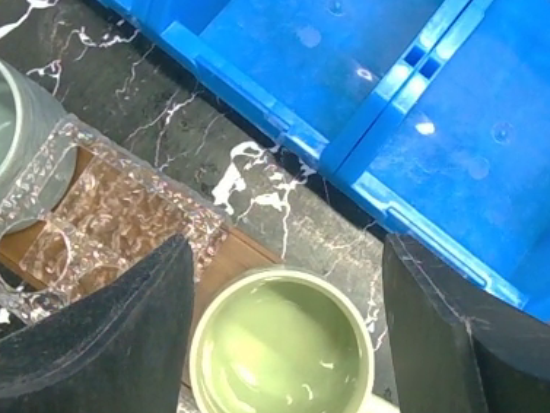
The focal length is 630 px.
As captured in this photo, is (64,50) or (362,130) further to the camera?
(64,50)

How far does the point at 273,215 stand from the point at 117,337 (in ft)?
1.154

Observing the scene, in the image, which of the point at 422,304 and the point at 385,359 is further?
the point at 385,359

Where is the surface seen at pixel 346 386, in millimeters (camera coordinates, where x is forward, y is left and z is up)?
(340, -38, -94)

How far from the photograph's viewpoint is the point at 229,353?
0.375 meters

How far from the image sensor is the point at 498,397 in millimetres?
68

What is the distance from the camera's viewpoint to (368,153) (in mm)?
364

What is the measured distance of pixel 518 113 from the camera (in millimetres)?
451

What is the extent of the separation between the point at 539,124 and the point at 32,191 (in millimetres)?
343

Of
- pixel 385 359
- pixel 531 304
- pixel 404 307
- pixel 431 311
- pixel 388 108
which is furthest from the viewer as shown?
pixel 385 359

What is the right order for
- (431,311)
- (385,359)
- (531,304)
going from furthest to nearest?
(385,359), (531,304), (431,311)

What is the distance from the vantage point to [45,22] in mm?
451

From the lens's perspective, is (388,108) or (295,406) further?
(295,406)

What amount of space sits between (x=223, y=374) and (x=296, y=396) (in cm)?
5.4

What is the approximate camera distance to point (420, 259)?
122mm

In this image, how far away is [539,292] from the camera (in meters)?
0.378

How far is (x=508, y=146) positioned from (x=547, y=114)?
0.132ft

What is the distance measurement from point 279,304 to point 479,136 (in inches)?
7.42

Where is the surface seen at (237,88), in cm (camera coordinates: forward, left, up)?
(39.4, 2.3, 7.4)

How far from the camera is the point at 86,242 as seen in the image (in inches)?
12.85

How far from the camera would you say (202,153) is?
0.442 metres

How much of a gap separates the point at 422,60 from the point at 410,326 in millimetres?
253

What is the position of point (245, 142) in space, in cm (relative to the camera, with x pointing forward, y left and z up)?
(44.4, 2.0, 4.5)
